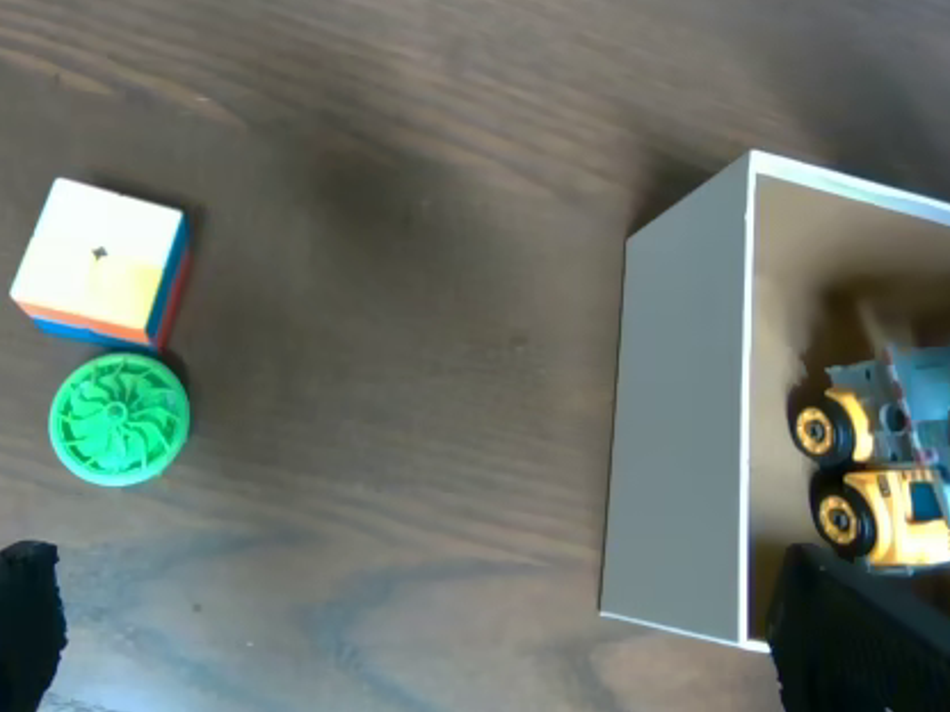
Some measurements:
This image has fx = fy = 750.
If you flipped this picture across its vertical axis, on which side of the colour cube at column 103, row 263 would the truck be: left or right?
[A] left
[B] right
A

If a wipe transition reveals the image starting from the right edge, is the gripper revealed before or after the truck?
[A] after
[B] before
A

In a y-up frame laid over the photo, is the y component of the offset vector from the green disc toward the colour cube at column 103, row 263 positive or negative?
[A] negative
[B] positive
B

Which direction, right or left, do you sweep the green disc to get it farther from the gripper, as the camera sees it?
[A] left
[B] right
A

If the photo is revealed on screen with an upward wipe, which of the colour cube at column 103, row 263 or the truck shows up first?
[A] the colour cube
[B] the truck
B

